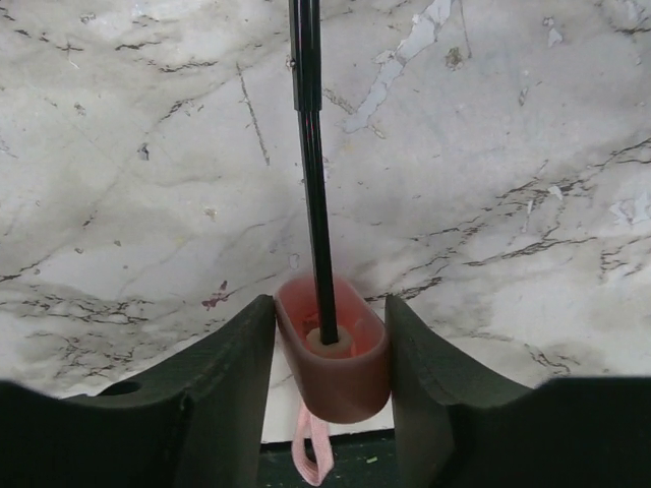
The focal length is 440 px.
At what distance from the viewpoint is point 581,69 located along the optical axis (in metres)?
0.132

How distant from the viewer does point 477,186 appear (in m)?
0.148

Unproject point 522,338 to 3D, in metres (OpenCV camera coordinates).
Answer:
(0.079, 0.038, 0.171)

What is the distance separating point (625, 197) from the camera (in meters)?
0.147

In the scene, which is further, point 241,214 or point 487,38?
point 241,214

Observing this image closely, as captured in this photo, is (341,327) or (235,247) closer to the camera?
(341,327)

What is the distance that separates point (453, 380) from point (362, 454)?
14.2cm

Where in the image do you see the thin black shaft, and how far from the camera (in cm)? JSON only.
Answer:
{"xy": [310, 153], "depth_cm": 12.0}

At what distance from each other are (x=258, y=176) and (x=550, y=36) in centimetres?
10.1

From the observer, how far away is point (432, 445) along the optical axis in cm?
6.0

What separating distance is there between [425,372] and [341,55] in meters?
0.098

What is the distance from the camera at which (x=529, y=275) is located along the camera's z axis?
0.160m

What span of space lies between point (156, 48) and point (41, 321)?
0.114 m

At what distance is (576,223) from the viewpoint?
152 millimetres

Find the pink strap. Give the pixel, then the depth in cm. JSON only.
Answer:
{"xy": [310, 458], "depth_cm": 19.8}

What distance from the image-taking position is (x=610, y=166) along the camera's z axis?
14.3 cm

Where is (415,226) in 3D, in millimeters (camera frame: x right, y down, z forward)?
(32, -6, 154)

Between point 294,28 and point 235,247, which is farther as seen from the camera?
point 235,247

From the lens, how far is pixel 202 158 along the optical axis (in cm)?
14.8
